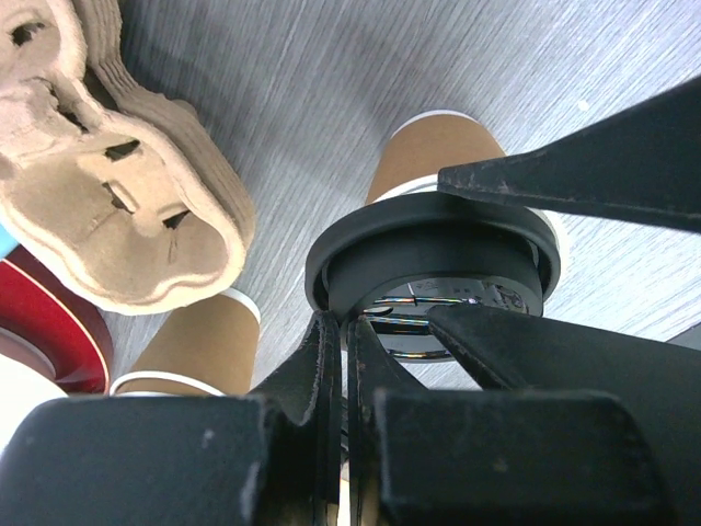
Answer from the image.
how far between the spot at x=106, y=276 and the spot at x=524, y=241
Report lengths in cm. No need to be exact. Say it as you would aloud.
Twenty-one centimetres.
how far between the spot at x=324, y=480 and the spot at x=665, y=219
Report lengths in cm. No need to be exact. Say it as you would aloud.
Six centimetres.
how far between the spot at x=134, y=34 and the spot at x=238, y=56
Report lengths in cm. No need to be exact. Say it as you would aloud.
Five centimetres.
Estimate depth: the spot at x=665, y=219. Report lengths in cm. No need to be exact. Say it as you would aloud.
Five centimetres.
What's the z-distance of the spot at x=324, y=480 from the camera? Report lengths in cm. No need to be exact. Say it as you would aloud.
Six centimetres.
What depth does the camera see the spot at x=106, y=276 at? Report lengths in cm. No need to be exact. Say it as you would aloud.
Twenty-three centimetres.
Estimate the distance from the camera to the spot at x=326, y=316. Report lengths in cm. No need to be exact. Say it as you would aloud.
Fourteen centimetres.
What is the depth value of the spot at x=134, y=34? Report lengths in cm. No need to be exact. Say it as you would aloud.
Twenty-one centimetres.
